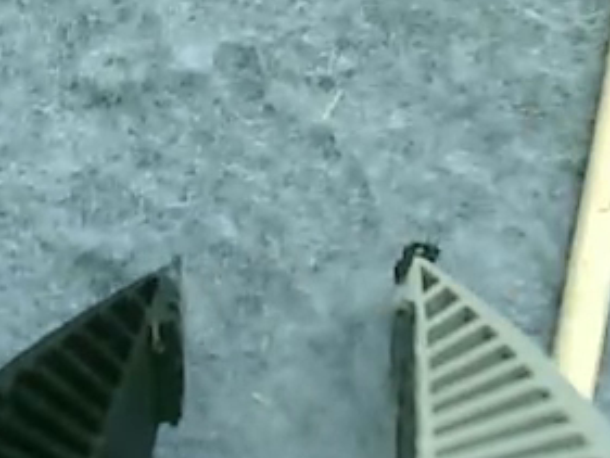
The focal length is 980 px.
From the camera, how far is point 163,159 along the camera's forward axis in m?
0.137

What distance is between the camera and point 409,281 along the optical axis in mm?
126

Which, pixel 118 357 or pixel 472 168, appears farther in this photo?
pixel 472 168

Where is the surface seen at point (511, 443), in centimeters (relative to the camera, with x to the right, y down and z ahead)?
(1.9, 2.0, 9.7)

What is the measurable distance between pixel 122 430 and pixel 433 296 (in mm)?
40

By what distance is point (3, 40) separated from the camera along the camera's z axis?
13.9 cm

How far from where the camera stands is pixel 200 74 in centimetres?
13.7

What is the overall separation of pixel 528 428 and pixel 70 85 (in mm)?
78

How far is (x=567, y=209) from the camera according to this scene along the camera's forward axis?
0.135 metres

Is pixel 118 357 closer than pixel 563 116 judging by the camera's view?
Yes

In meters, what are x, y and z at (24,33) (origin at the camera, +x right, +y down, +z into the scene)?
(-0.041, -0.028, 0.139)

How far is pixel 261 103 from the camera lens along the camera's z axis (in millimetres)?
136

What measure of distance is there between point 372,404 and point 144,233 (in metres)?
0.039

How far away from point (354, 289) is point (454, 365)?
29 millimetres

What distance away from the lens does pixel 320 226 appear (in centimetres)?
13.6

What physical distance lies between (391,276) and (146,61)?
0.149 feet

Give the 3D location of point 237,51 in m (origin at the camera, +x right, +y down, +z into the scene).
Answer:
(-0.009, -0.025, 0.136)

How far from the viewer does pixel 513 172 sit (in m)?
0.135

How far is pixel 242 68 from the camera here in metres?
0.136
